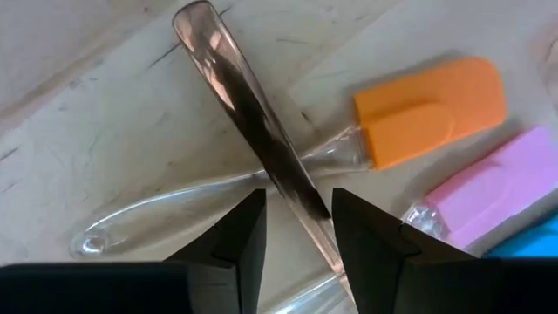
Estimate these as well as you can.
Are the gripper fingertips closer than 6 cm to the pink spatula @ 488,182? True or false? False.
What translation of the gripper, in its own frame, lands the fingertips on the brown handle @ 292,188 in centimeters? 0.5 left; 0.5 up; 0.2 forward
